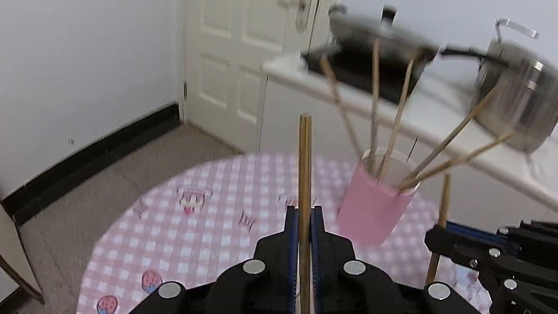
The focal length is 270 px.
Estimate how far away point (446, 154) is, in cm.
50.6
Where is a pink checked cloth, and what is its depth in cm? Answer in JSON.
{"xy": [203, 221], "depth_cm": 33.4}
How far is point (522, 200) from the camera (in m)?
0.446
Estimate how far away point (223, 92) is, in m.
1.465
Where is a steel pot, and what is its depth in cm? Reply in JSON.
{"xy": [355, 32], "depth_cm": 60.7}
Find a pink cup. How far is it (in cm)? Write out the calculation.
Position in the image: (372, 208)
Edge pixels: (349, 184), (404, 211)
Apparent size = sqrt((404 - 349)^2 + (211 - 184)^2) = 61 px
True size: about 7.5 cm
Depth = focal length * true size / apparent size = 270 * 7.5 / 61 = 33.2 cm
